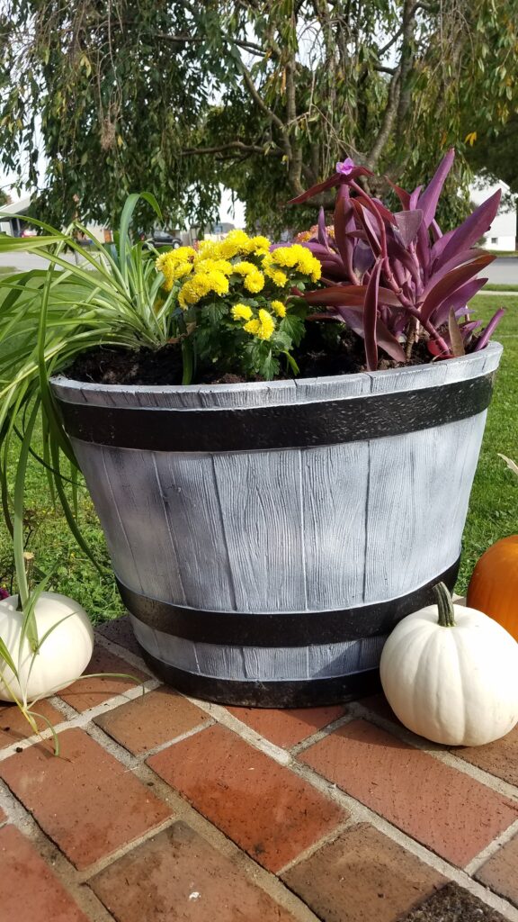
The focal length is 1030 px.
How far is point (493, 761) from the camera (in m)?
1.146
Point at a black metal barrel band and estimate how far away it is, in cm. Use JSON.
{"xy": [280, 420], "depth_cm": 108.9}
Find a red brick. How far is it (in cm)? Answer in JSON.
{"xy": [247, 796], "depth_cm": 110.3}
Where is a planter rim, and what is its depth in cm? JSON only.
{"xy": [275, 384], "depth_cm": 108.1}
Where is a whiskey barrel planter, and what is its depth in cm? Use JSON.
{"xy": [281, 516], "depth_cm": 113.8}
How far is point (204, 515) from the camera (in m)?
1.146
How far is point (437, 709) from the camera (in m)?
1.121
